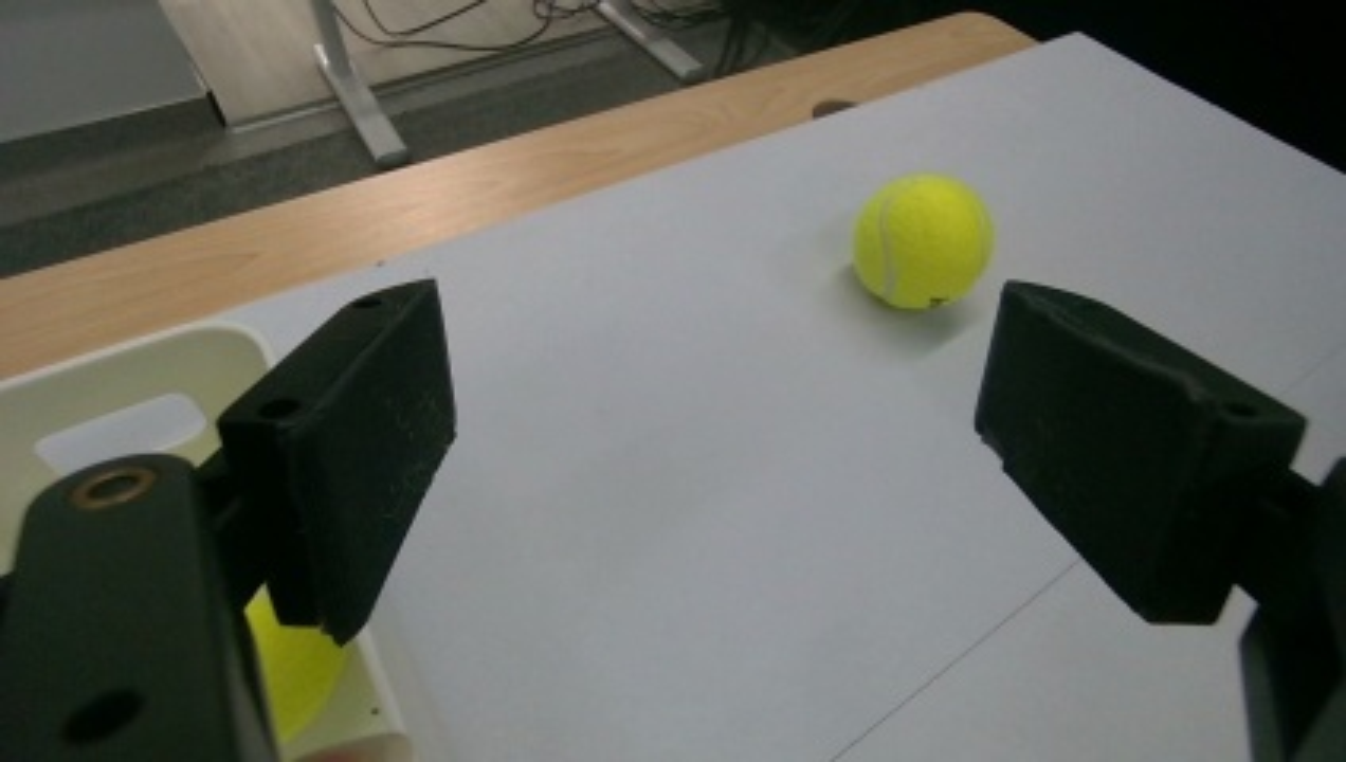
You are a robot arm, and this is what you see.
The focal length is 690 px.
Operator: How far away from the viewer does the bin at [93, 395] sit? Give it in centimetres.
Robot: 20.0
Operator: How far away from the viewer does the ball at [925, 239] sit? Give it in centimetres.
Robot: 31.7
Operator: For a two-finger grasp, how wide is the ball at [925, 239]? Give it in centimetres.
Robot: 6.4
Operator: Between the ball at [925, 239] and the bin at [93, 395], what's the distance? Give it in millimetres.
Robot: 317
